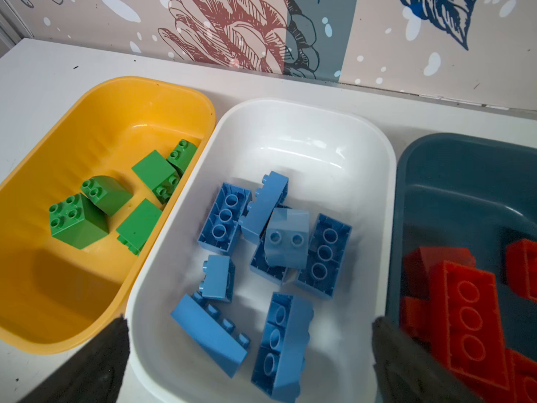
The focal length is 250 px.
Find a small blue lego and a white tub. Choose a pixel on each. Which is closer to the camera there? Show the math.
Small blue lego: at (197, 316), depth ≈ 19.0 cm
White tub: at (325, 147), depth ≈ 26.8 cm
Compare the depths: 19.0 < 26.8
Answer: small blue lego
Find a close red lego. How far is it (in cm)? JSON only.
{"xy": [417, 263], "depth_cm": 20.4}
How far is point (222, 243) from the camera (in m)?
0.233
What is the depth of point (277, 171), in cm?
28.2
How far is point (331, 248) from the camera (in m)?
0.221
